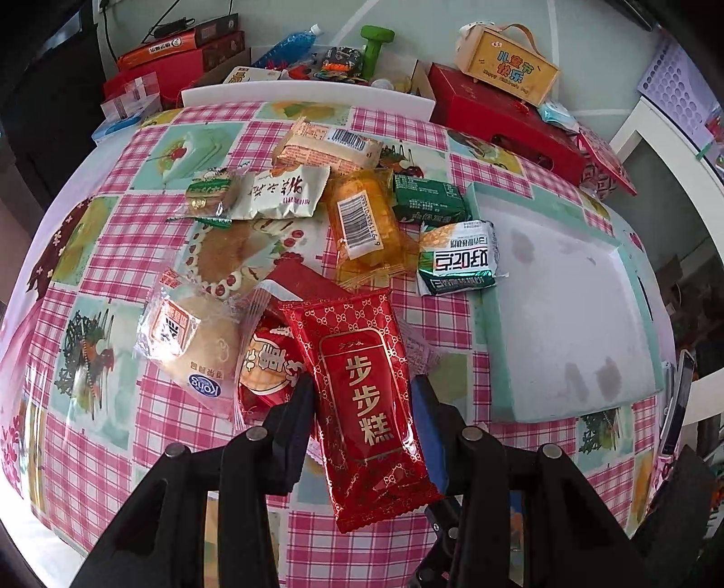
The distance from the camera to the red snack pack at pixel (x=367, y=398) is 115 mm.
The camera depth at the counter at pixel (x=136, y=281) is 181 mm.
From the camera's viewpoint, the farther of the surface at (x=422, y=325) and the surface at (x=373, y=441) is the surface at (x=422, y=325).
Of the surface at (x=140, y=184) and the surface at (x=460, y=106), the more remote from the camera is the surface at (x=460, y=106).
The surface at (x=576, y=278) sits 256 mm from the camera.
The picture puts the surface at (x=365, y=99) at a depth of 314 mm.
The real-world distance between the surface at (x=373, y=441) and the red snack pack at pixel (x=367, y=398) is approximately 19 mm.
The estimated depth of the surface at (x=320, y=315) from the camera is 127 mm.
